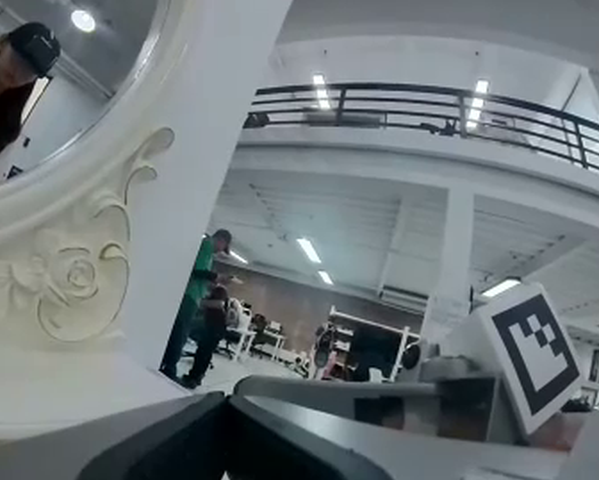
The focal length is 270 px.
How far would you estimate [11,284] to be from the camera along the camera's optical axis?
162 mm

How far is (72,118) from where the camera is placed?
22.1cm

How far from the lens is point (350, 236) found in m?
4.236

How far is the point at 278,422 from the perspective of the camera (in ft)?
0.247

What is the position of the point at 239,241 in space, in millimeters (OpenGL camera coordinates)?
(-1124, -24, -5051)

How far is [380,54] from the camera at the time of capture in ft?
13.532

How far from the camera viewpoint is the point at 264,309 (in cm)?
551.9

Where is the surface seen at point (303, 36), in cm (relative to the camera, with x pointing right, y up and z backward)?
(22.5, 315.7, -380.9)

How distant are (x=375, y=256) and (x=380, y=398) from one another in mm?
4597

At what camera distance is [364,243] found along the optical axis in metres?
4.331

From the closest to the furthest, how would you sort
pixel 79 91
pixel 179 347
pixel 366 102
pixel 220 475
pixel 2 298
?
pixel 220 475 < pixel 2 298 < pixel 79 91 < pixel 179 347 < pixel 366 102

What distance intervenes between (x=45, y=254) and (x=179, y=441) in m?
0.263

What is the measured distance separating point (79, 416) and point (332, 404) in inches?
7.47

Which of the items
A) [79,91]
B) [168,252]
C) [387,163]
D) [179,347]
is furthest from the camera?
[387,163]

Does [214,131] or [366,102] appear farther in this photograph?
[366,102]

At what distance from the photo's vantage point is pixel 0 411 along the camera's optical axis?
85 mm

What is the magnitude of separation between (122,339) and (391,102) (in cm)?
370.2

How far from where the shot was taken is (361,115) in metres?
3.143

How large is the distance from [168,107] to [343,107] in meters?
3.236

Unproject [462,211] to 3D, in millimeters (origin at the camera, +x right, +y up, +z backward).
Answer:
(1379, 253, -2244)

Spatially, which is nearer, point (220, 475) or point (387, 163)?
point (220, 475)

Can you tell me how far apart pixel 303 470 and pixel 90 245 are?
31.5cm

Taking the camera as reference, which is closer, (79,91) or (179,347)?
(79,91)
